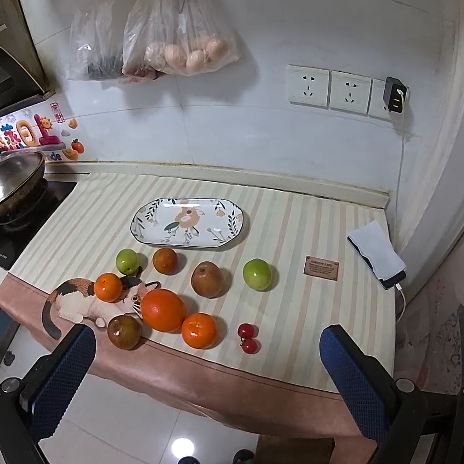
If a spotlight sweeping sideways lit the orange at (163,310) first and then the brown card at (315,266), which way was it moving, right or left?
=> right
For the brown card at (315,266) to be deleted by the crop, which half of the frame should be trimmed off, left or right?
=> right
